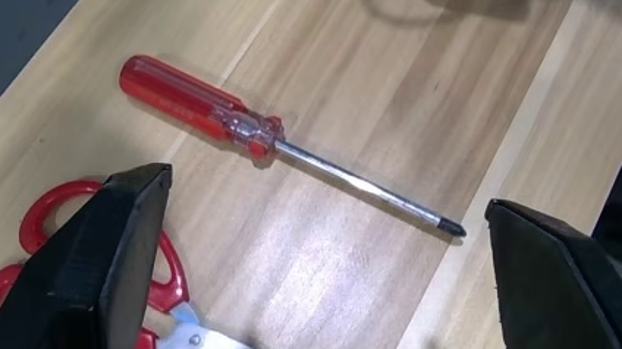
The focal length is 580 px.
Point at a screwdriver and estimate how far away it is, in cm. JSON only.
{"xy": [179, 96], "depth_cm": 27.9}
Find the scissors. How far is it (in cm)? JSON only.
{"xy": [189, 339], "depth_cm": 25.4}
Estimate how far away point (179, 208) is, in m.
0.281
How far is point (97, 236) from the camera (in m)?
0.093
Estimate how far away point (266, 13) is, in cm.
31.2
